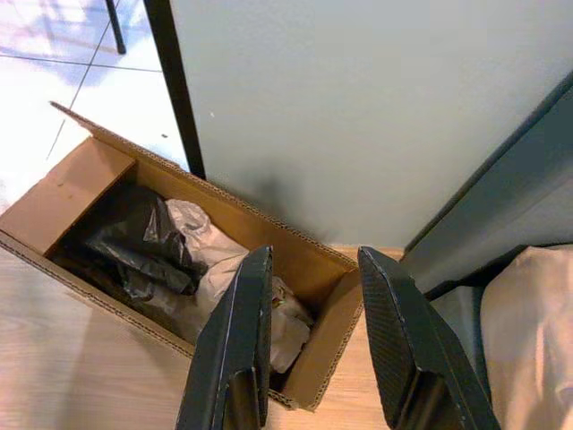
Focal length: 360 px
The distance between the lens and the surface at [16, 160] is 879 millimetres.
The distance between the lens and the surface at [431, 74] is 391 millimetres.
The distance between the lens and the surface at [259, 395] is 72 millimetres.
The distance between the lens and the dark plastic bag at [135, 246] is 540 millimetres.
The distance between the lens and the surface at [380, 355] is 87 millimetres.
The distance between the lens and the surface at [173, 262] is 573 millimetres.
